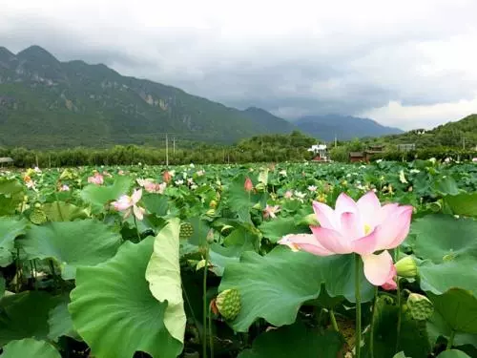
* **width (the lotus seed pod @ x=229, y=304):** 0.06 m
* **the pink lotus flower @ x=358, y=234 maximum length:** 0.23 m
